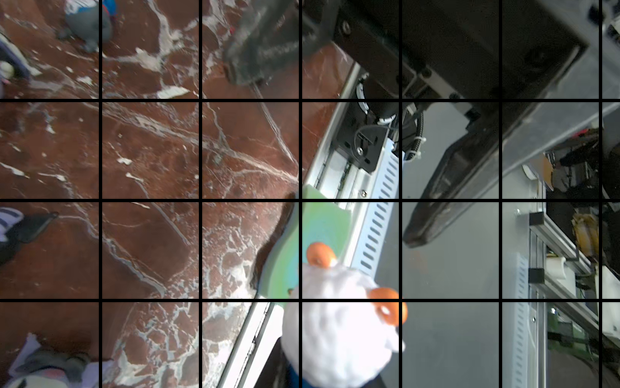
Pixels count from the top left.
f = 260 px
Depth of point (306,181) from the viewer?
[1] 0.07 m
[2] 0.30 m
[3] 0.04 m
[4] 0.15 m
2
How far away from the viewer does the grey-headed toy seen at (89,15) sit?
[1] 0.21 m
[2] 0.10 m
1
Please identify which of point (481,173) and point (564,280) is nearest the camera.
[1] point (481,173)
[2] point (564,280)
1
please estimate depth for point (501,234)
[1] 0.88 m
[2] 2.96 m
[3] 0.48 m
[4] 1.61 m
3
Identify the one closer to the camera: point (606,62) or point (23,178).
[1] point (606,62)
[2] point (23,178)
1
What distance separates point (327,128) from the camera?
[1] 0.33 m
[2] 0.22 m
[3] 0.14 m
1
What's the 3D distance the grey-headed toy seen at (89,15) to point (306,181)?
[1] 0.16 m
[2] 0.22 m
2
